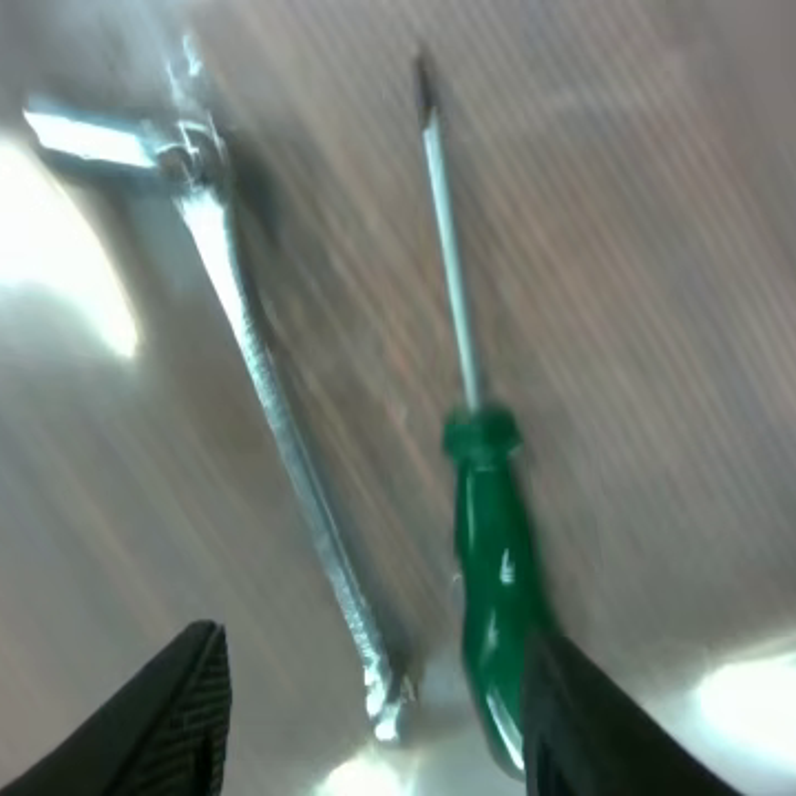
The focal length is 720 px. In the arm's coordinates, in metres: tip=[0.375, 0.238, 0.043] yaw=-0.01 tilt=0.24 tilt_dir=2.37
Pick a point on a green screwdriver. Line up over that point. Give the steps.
Green screwdriver: at (507, 609)
Where the gripper would land: (424, 492)
Offset right in the picture ≈ 0.018 m
Offset up in the picture ≈ -0.020 m
Picture right, in the arm's axes = (cos(yaw), sin(yaw)) = (cos(-0.01), sin(-0.01)) = (1.000, -0.010)
Picture up, in the arm's axes = (-sin(yaw), cos(yaw)) = (0.010, 1.000)
Move = offset right × picture right + offset up × picture up = 0.018 × (1.000, -0.010) + (-0.020) × (0.010, 1.000) = (0.018, -0.020) m
Target = tip + move = (0.375, 0.238) + (0.018, -0.020) = (0.393, 0.218) m
Distance to move = √(0.018² + (-0.020)²) = 0.027 m
Lined up to begin with (within 0.02 m)? 0.027 ≥ 0.02, so no
